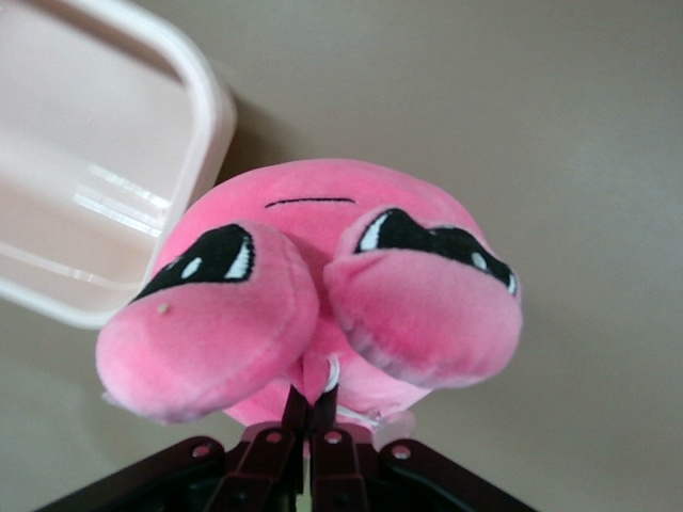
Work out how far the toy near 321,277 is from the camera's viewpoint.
That's 0.154 m.
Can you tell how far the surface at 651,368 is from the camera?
Roughly 0.479 m.
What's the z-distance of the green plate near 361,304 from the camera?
I can't answer that: there isn't a green plate in the photo.
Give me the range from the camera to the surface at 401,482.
About 0.102 m.
